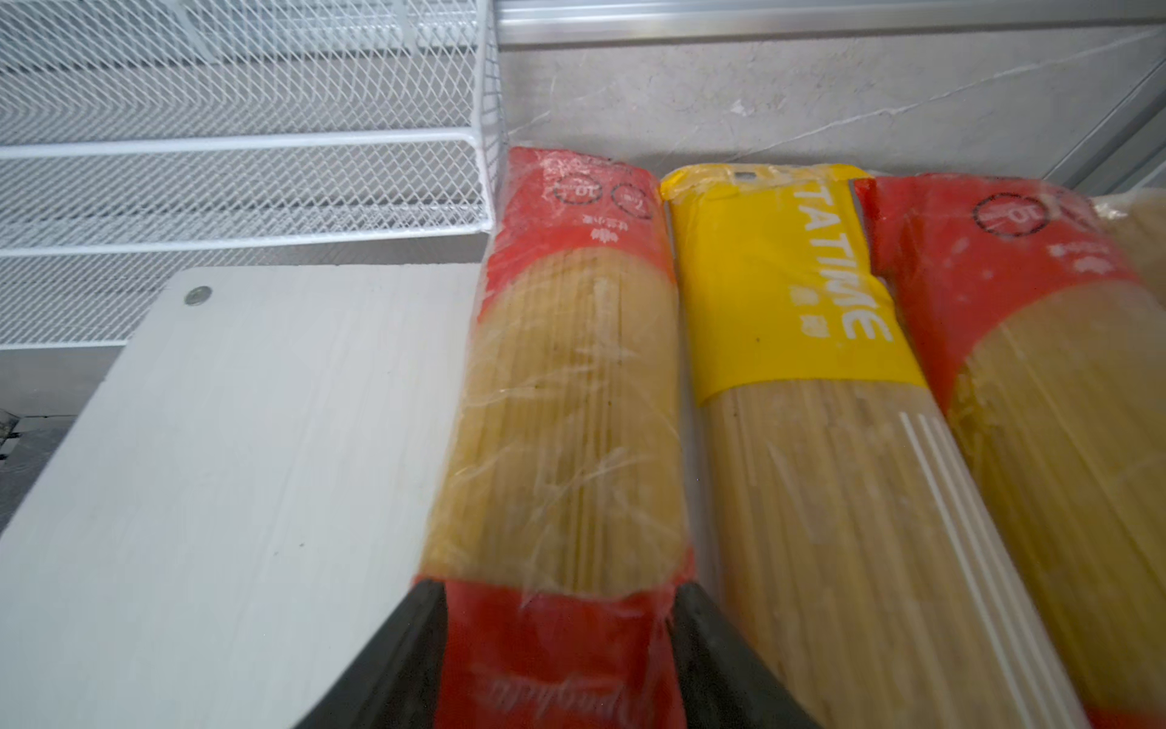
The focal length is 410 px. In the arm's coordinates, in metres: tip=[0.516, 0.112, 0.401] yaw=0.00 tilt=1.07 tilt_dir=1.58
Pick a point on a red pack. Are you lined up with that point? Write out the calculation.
Red pack: at (978, 244)
Going straight down, the gripper lands at: (555, 597)
Error right in the picture ≈ 0.158 m
Error up in the picture ≈ 0.109 m
Picture right, in the arm's axes = (cos(yaw), sin(yaw)) = (cos(0.00), sin(0.00)) = (1.000, 0.000)
Picture up, in the arm's axes = (-sin(yaw), cos(yaw)) = (0.000, 1.000)
Move = error right × picture right + error up × picture up = 0.158 × (1.000, 0.000) + 0.109 × (0.000, 1.000) = (0.158, 0.109) m
Goal = tip + move = (0.516, 0.112) + (0.158, 0.109) = (0.674, 0.221) m
Distance to move = √(0.158² + 0.109²) = 0.192 m
Lined up (within 0.02 m)? 0.192 ≥ 0.02, so no
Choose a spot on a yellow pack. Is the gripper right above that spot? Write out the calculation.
Yellow pack: at (787, 305)
Going straight down, the gripper lands at: (555, 597)
Error right in the picture ≈ 0.084 m
Error up in the picture ≈ 0.088 m
Picture right, in the arm's axes = (cos(yaw), sin(yaw)) = (cos(0.00), sin(0.00)) = (1.000, 0.000)
Picture up, in the arm's axes = (-sin(yaw), cos(yaw)) = (0.000, 1.000)
Move = error right × picture right + error up × picture up = 0.084 × (1.000, 0.000) + 0.088 × (0.000, 1.000) = (0.084, 0.088) m
Goal = tip + move = (0.516, 0.112) + (0.084, 0.088) = (0.600, 0.200) m
Distance to move = √(0.084² + 0.088²) = 0.122 m
Lined up (within 0.02 m)? 0.122 ≥ 0.02, so no
